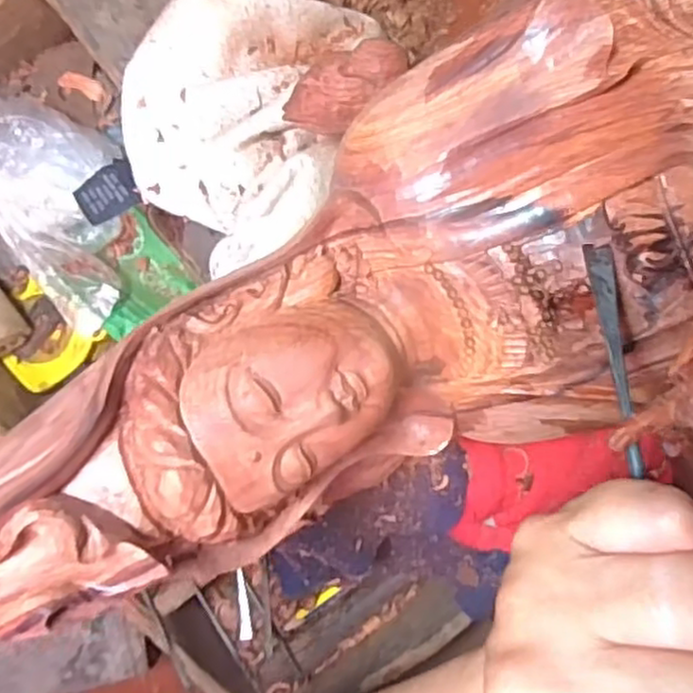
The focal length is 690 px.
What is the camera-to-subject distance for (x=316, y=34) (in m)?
0.334

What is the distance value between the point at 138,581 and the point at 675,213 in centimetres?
17.1

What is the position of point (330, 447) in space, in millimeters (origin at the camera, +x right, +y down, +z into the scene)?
(-3, 26, 205)

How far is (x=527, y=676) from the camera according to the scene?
0.455ft

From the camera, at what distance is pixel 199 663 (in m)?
0.406

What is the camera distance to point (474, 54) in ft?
0.622

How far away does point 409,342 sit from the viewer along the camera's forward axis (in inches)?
8.47

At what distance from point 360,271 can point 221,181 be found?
0.412ft

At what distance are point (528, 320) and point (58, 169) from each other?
0.913 ft

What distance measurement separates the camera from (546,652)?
14.1cm

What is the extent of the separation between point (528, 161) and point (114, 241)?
29.3 centimetres

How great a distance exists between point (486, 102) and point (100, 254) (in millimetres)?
286

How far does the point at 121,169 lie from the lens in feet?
1.086

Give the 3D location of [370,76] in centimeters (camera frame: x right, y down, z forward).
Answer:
(0.9, -9.5, 23.2)

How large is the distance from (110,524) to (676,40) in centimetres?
19.9

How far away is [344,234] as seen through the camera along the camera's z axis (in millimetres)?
211

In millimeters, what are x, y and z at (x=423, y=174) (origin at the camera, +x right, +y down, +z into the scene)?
(23, -51, 195)

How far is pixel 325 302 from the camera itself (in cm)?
20.9
